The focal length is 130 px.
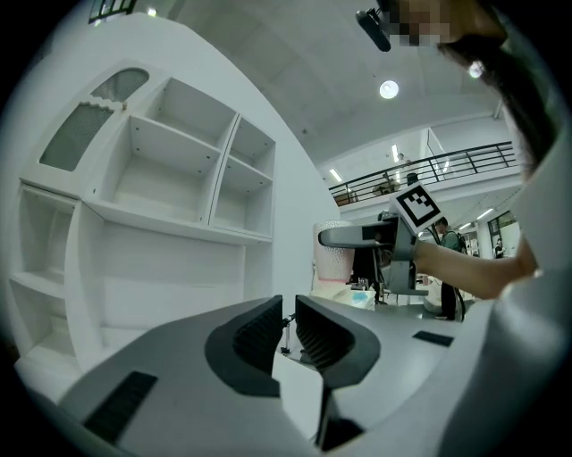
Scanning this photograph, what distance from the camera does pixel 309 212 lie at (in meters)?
1.432

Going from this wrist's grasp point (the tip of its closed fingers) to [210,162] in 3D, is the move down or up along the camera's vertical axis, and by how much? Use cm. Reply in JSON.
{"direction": "up", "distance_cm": 34.9}

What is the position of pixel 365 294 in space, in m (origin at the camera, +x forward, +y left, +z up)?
(1.296, -0.893, -0.738)

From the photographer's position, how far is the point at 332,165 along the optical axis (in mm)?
4710

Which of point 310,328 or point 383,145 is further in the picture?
point 383,145

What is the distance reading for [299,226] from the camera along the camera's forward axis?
1235 mm

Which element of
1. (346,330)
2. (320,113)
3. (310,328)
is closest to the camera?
(346,330)

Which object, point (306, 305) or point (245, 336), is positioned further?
point (306, 305)

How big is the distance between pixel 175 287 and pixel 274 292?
1.468 ft

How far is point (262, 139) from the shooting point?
28.78 inches

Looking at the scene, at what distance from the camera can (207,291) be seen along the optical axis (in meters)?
0.571

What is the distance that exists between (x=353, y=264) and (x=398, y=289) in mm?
90

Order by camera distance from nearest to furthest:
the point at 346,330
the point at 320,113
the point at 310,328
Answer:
1. the point at 346,330
2. the point at 310,328
3. the point at 320,113

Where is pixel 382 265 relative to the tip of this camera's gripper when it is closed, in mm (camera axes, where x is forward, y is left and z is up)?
(69, -139, -2)

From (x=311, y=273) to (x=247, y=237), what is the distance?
92.5cm

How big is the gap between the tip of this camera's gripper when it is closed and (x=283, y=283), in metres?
0.907

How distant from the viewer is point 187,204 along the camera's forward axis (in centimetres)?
56.0

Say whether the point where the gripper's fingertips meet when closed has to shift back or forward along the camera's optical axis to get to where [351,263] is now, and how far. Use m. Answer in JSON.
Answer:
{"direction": "forward", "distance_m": 0.101}

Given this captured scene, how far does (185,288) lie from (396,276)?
730 millimetres

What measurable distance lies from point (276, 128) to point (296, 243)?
1204 millimetres

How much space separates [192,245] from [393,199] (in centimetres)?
72.6

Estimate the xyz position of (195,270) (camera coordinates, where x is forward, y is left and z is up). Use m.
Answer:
(0.551, 0.427, -0.192)

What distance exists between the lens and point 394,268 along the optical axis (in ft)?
0.512

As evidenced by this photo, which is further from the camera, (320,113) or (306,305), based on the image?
(320,113)

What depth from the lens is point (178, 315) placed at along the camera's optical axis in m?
0.443

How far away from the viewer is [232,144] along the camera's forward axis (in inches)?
29.46

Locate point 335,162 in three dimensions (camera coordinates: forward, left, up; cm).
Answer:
(460.1, -185.3, 250.2)
